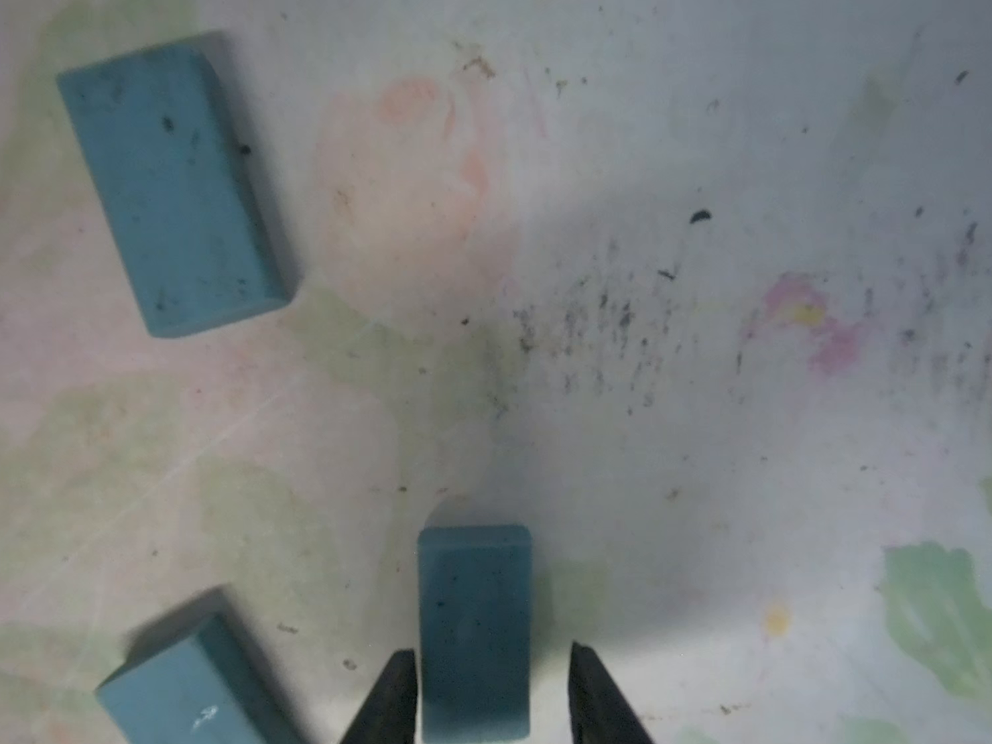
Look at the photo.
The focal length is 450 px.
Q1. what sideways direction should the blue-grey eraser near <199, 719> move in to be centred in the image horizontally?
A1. right

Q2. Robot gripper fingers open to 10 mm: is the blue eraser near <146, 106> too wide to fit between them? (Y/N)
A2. Y

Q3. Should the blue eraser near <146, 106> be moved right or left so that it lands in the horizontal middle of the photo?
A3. right

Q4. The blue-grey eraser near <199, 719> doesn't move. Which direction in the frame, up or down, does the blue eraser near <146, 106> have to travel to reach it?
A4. down

